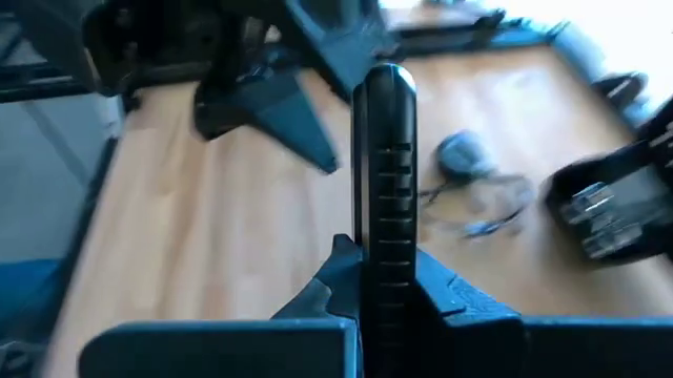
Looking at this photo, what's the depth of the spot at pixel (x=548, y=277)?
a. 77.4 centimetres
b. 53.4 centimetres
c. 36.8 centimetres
c
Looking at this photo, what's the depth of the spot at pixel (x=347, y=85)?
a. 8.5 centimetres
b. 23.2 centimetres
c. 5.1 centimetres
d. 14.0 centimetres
d
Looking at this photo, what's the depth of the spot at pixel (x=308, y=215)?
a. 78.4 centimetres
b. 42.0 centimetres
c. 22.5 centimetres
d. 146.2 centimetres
b
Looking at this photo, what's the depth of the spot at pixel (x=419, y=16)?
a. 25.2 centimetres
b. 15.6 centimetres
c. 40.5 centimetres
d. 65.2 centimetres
d
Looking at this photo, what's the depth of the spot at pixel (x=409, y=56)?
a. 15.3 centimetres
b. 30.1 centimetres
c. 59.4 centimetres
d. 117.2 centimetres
c
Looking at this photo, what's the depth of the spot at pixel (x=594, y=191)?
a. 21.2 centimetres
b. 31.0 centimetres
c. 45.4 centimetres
b
